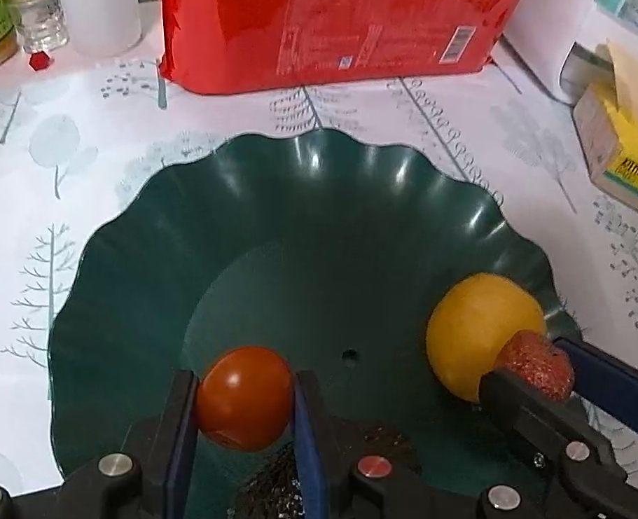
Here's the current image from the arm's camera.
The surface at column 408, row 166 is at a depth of 23 cm.
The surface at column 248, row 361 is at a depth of 11 cm.
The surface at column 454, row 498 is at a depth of 7 cm.
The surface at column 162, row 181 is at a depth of 19 cm.
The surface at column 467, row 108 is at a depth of 32 cm.
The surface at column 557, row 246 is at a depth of 26 cm.
